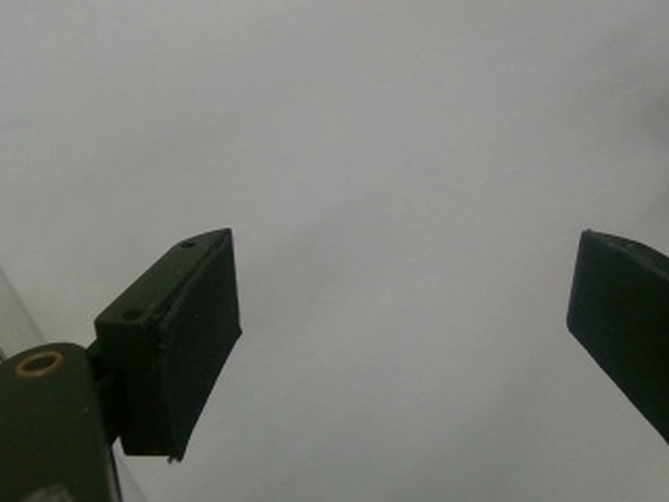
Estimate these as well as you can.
**Camera-to-spot at (164, 302) range, in cm?**
7 centimeters

**Ranking the spot at (109, 38) and the spot at (607, 84) by distance from the camera, which comes out farther?**
the spot at (607, 84)

**Which sits closer to the camera, the spot at (345, 88) or the spot at (552, 32), in this frame?**
the spot at (345, 88)

**Which of the spot at (218, 249) or the spot at (544, 183) is the shorter distance from the camera?**
the spot at (218, 249)

**Q: distance between the spot at (544, 183) and the spot at (218, 249), in cm?**
23 centimeters

